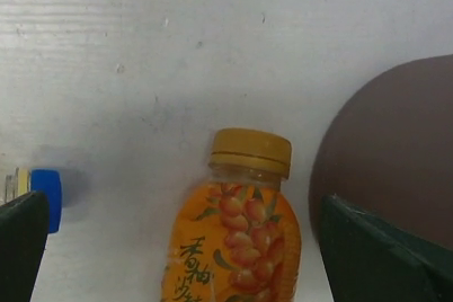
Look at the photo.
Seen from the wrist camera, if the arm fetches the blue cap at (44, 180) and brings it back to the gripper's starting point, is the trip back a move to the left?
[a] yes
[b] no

[b]

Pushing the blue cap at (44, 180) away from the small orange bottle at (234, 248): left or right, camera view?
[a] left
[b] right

[a]

